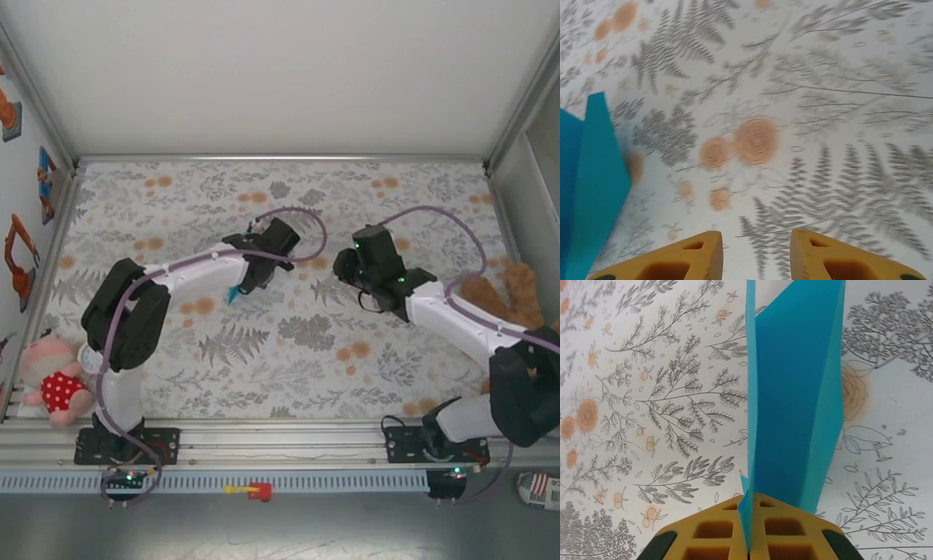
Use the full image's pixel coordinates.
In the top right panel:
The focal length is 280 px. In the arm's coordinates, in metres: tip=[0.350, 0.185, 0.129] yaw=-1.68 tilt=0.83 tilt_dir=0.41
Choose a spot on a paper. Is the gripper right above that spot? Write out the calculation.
Paper: pixel (575, 186)
Where the gripper would land: (836, 227)
Gap right in the picture ~ -0.234 m
Gap up in the picture ~ 0.034 m
Picture right, in the arm's axes = (cos(yaw), sin(yaw)) = (cos(-1.68), sin(-1.68)) = (-0.109, -0.994)
Picture up, in the arm's axes = (-sin(yaw), cos(yaw)) = (0.994, -0.109)
Move = gap right * picture right + gap up * picture up = -0.234 * (-0.109, -0.994) + 0.034 * (0.994, -0.109) = (0.059, 0.229) m
Target = tip + move = (0.350, 0.185) + (0.059, 0.229) = (0.409, 0.414) m
Length of the move = sqrt(0.059**2 + 0.229**2) = 0.236 m
Lined up (within 0.02 m)? 0.236 >= 0.02, so no
